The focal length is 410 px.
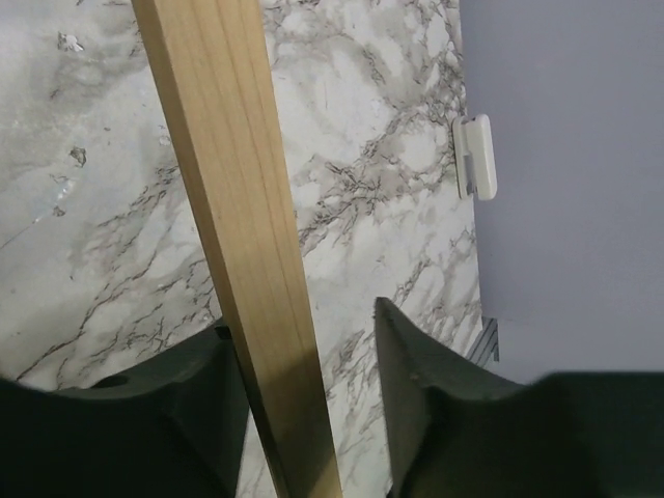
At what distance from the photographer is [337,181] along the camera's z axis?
1.042 ft

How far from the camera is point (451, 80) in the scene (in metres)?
0.472

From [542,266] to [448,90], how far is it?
0.299 meters

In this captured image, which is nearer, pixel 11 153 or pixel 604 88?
pixel 11 153

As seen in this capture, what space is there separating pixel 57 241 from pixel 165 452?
142mm

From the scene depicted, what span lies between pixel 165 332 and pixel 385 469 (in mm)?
323

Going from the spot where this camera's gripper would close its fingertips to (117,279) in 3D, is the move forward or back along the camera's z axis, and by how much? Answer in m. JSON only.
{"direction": "forward", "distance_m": 0.041}

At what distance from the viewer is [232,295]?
0.086 metres

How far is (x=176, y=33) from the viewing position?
6.8cm

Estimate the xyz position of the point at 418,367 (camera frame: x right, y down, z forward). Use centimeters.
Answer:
(1.7, 2.3, 8.3)

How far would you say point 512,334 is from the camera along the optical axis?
679 millimetres

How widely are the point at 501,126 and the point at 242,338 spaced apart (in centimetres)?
53.9

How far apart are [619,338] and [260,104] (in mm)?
673

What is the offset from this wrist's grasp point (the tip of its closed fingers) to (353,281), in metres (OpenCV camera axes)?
(0.022, 0.005, 0.200)

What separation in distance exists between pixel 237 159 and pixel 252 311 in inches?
1.32

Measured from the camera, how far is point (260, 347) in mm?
96

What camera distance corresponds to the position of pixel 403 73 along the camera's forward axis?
1.250ft

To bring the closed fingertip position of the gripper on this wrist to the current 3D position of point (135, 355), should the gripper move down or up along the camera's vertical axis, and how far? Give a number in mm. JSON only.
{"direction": "down", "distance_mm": 32}

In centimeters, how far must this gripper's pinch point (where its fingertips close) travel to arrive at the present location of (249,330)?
5.9

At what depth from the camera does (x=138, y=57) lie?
188 mm

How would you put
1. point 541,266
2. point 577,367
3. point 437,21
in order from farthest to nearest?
point 577,367 > point 541,266 > point 437,21

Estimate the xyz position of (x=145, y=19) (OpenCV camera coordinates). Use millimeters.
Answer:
(-32, -39, 67)

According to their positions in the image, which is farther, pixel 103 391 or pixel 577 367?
pixel 577 367

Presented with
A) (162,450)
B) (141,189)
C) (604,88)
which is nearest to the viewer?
(162,450)

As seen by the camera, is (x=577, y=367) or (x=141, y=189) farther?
(x=577, y=367)

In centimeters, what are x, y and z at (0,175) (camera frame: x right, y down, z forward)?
(-12.7, -3.0, 15.2)

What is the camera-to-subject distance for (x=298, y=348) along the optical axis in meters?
0.105
